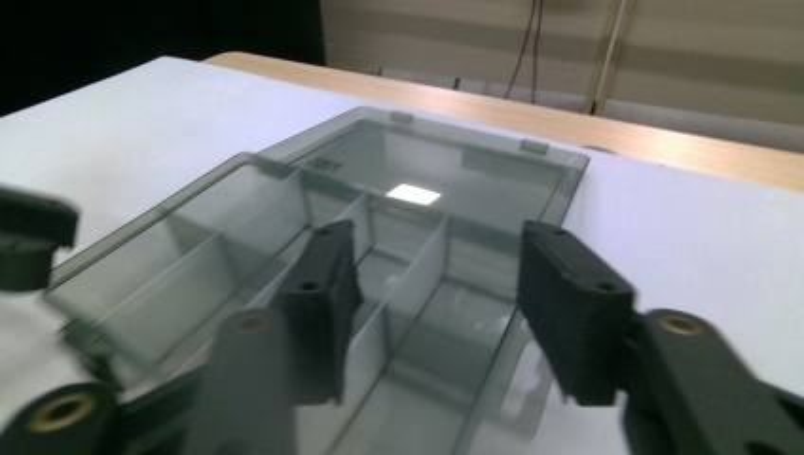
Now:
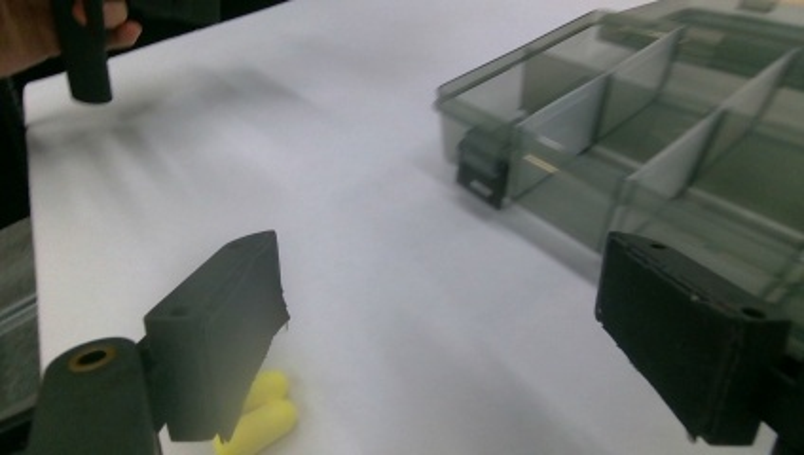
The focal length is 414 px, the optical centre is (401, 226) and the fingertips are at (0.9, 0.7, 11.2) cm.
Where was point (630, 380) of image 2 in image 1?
out of view
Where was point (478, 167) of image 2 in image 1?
[82, 359]
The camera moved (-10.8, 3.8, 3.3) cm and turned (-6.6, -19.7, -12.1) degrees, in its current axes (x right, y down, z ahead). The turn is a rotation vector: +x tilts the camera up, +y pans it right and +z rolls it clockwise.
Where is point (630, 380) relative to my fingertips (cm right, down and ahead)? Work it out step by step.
Same point in image 1: out of view, so can't triangulate
Depth by eye ≈ 13.1 cm
Right of the camera = (x − centre x) × depth / focal length = (630 − 401) × 13.1 / 414 = 7.2 cm
Down from the camera = (y − centre y) × depth / focal length = (380 − 226) × 13.1 / 414 = 4.9 cm
Offset = (right, down, depth) − fingertips = (7.2, 4.9, 13.1) − (0.9, 0.7, 11.2) = (6.3, 4.2, 1.9) cm
Between the fingers? no
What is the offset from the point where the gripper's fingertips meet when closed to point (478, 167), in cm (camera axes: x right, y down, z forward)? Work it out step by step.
Same point in image 1: (82, 359)
Lens distortion: small
With the camera's turn undone = (82, 359) rotated by (6.6, 19.7, 12.1) degrees = (259, 247)
Parallax in x = 259 − 478 = -219 px
Pixels from centre = 259 − 401 = -142 px
Depth = (focal length × move right − pixels from centre × move ahead) / parallax = (414 × (-10.8) − (-142) × 3.3) / (-219) = (-4471.2 − (-468.6)) / (-219) = -4002.6 / (-219) = 18.3 cm
Right of the camera = (x − centre x) × depth / focal length = (478 − 401) × 18.3 / 414 = 3.4 cm
Down from the camera = (y − centre y) × depth / focal length = (167 − 226) × 18.3 / 414 = -2.6 cm
Offset = (right, down, depth) − fingertips = (3.4, -2.6, 18.3) − (0.9, 0.7, 11.2) = (2.5, -3.3, 7.1) cm
Between the fingers? no
